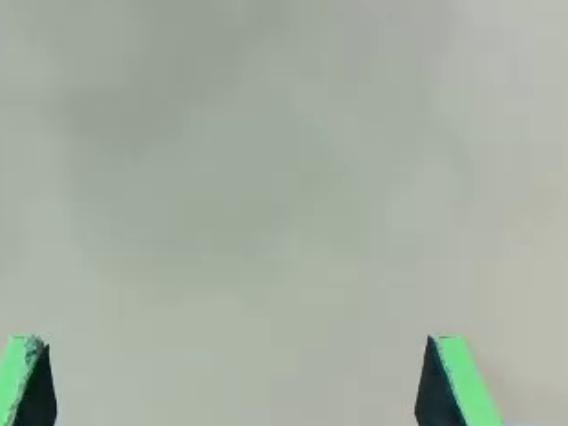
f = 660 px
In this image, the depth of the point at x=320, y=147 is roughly 365mm.
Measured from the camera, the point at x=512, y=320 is 333mm away.
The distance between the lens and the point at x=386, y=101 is 365mm.
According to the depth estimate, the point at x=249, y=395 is 341mm from the camera.
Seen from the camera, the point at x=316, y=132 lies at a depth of 366mm.
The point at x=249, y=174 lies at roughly 366mm from the camera.
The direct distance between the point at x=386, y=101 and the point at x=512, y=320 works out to 138mm.
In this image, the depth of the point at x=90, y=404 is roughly 350mm.
